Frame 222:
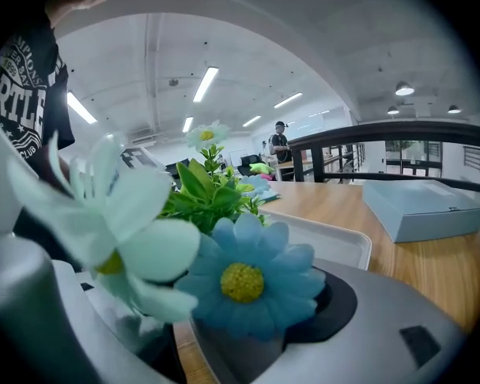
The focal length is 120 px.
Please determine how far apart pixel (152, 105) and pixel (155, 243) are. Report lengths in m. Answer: 4.55 meters
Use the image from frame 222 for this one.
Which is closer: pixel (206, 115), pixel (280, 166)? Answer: Pixel (280, 166)
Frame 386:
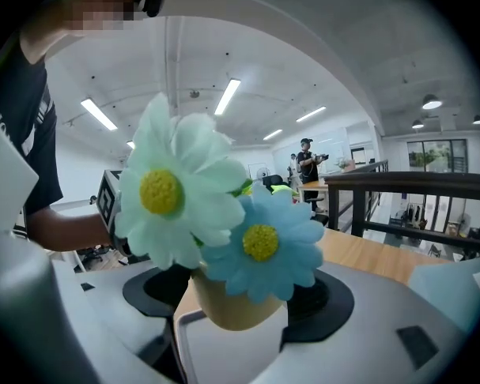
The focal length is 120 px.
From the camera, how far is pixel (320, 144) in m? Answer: 4.34 meters
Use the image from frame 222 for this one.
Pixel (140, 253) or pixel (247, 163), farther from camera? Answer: Pixel (247, 163)
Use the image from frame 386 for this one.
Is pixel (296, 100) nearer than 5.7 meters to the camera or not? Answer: Yes
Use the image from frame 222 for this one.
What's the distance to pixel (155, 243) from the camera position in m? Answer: 0.08 meters
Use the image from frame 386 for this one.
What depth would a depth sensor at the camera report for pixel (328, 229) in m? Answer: 0.53 meters
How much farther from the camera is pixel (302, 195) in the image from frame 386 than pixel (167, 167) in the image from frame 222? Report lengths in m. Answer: 0.75 meters
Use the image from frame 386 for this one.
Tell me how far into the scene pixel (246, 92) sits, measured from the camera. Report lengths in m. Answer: 3.20 meters
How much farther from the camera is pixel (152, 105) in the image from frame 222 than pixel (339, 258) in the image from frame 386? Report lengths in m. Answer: 2.36 meters
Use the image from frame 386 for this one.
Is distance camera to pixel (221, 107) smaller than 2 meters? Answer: No
